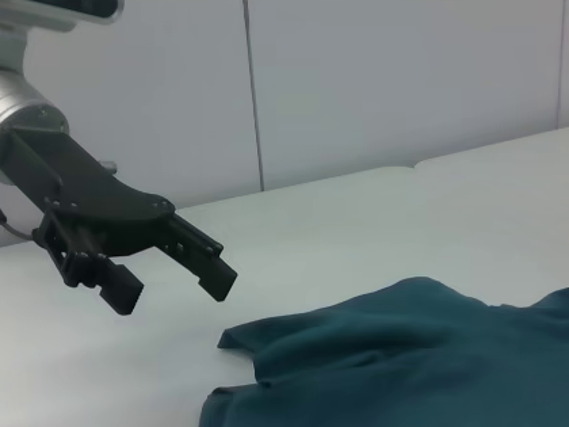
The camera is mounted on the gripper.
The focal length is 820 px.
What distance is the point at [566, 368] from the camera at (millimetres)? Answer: 550 millimetres
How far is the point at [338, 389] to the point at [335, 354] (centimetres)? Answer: 4.4 centimetres
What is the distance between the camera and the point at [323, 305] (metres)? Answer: 0.672 metres
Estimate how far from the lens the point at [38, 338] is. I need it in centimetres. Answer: 66.5 centimetres
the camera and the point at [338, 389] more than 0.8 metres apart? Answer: No
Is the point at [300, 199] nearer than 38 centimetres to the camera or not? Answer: No
